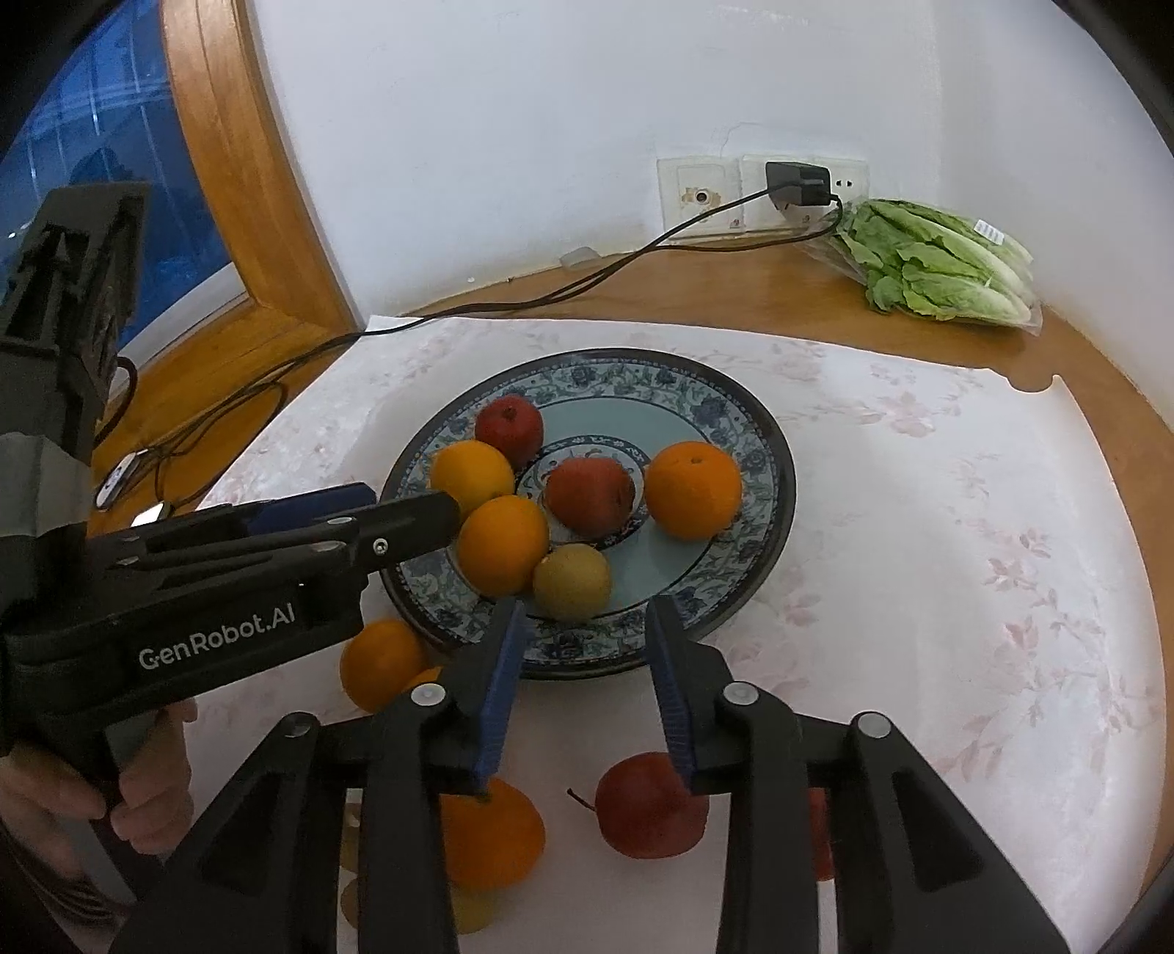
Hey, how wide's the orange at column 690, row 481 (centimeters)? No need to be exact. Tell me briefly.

The orange at column 690, row 481: about 3 cm.

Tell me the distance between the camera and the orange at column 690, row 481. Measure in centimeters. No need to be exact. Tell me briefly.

Somewhere near 15 cm.

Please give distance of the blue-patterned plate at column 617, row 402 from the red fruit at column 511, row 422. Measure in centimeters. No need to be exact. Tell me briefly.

The distance is about 6 cm.

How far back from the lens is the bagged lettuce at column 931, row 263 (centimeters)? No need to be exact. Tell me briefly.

25 cm, roughly.

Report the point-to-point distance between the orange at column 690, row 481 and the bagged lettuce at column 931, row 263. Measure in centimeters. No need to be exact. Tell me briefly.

That's roughly 31 cm.

